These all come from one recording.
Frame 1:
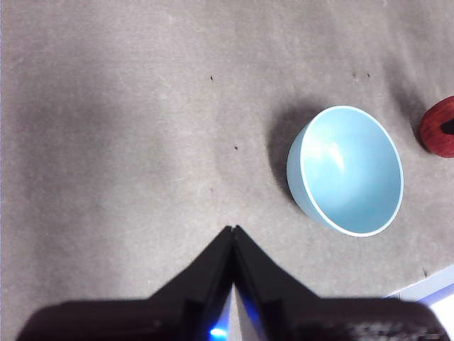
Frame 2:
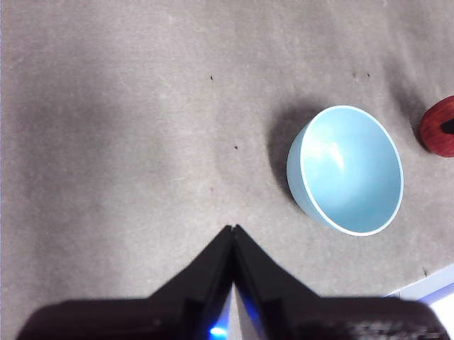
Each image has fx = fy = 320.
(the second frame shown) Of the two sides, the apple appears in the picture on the right.
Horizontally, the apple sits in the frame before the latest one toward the right.
